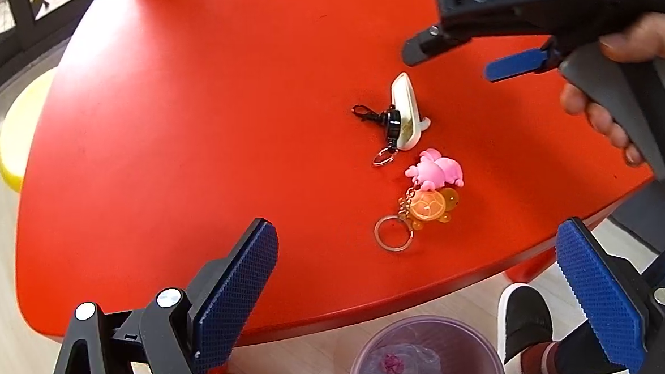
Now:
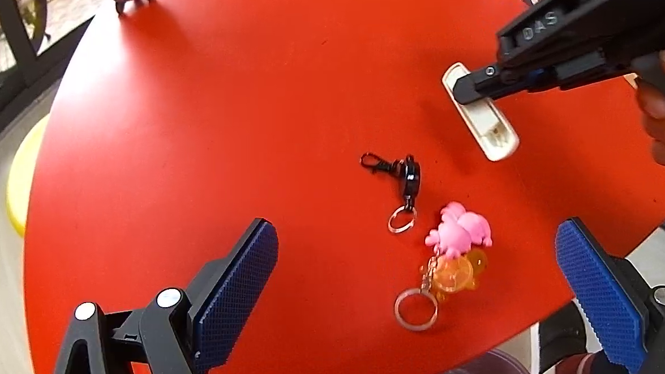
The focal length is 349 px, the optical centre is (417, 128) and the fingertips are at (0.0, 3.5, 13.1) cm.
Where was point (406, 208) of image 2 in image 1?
[388, 148]
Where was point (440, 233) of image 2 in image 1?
[418, 168]
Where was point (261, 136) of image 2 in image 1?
[264, 88]
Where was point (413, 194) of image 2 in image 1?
[395, 137]
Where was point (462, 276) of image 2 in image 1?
[436, 207]
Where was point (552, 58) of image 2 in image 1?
[496, 29]
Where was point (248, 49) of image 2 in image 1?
[256, 15]
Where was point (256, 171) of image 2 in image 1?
[258, 116]
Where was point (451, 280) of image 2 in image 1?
[426, 210]
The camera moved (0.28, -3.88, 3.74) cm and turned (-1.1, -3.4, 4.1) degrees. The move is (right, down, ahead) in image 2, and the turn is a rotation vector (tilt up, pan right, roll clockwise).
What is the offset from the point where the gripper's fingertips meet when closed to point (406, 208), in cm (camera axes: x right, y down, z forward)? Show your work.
Match in image 1: (388, 148)
Lens distortion: small
Without the rotation = (388, 148) rotated by (1.1, 3.4, -4.1) degrees = (410, 143)
Shift in y = 143 - 208 = -65 px
Pixels from centre = 143 - 128 = 15 px
Depth = (focal length · move down - pixels from centre · move ahead) / shift = (349 · (-3.88) - 15 · 3.74) / (-65) = (-1354.12 - 56.1) / (-65) = -1410.22 / (-65) = 21.7 cm
Right of the camera = (x - centre x) · depth / focal length = (406 - 417) · 21.7 / 349 = -0.7 cm
Down from the camera = (y - centre y) · depth / focal length = (208 - 128) · 21.7 / 349 = 5.0 cm
From the fingertips = (right, down, depth) - fingertips = (-0.7, 5.0, 21.7) - (0.0, 3.5, 13.1) = (-0.7, 1.5, 8.6) cm
If I closed now, would that point be between the fingertips? no
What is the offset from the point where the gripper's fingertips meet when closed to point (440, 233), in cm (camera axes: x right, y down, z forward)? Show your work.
Match in image 1: (418, 168)
Lens distortion: small
Without the rotation = (418, 168) rotated by (1.1, 3.4, -4.1) degrees = (441, 160)
Shift in y = 160 - 233 = -73 px
Pixels from centre = 160 - 128 = 32 px
Depth = (focal length · move down - pixels from centre · move ahead) / shift = (349 · (-3.88) - 32 · 3.74) / (-73) = (-1354.12 - 119.68) / (-73) = -1473.8 / (-73) = 20.2 cm
Right of the camera ≈ 1.4 cm
Down from the camera ≈ 6.2 cm
From the fingertips = (right, down, depth) - fingertips = (1.4, 6.2, 20.2) - (0.0, 3.5, 13.1) = (1.4, 2.7, 7.1) cm
If I closed now, would that point be between the fingertips? no
